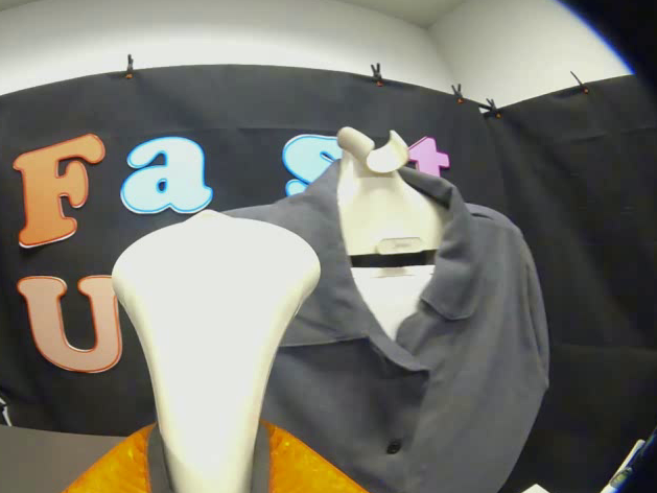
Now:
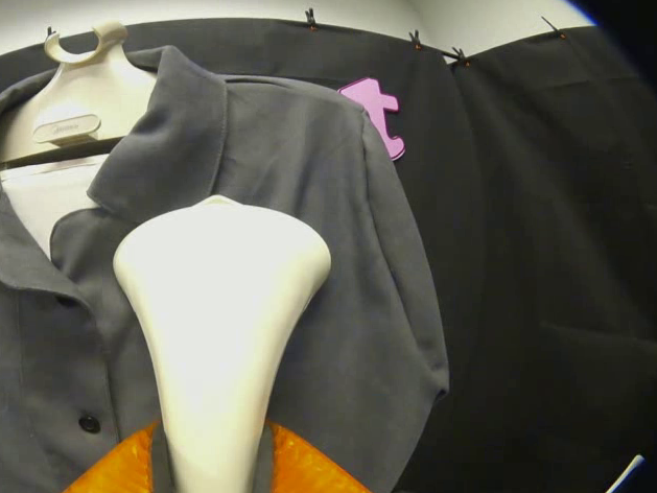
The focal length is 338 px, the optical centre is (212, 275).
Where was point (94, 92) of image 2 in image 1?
[395, 208]
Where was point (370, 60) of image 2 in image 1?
[424, 115]
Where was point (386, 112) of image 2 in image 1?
[440, 168]
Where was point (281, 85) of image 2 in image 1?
[488, 218]
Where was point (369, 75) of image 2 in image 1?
[427, 134]
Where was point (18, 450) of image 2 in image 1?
hidden
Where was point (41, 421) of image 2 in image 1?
[366, 460]
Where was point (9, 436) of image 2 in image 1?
hidden
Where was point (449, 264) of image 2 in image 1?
hidden
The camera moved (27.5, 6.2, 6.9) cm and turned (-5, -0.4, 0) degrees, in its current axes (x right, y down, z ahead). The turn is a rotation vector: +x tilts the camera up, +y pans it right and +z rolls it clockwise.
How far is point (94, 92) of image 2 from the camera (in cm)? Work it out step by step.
In image 1: (395, 208)
Lens distortion: too large to triangulate
Estimated depth ≈ 21.2 cm
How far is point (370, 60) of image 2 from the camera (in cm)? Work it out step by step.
In image 1: (424, 115)
Lens distortion: too large to triangulate
Estimated depth ≈ 77.2 cm
